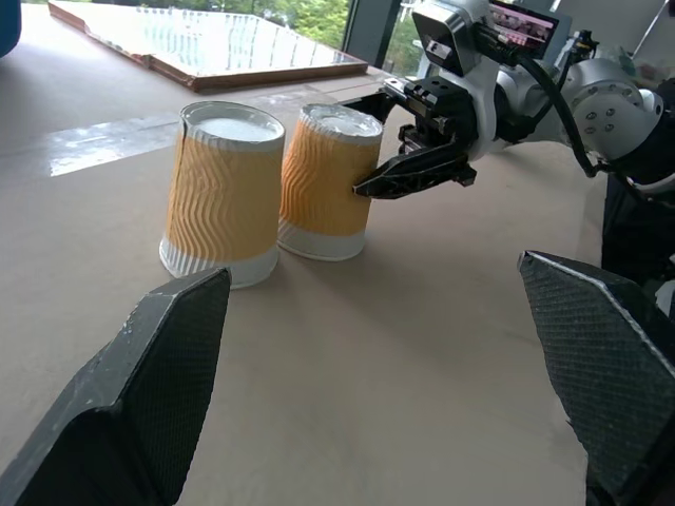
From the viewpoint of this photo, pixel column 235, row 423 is 17.1 centimetres away.
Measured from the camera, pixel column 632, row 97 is 30.9 centimetres away.
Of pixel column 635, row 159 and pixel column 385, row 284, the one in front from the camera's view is pixel column 385, row 284.
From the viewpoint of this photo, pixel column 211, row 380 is 8.8 centimetres away.
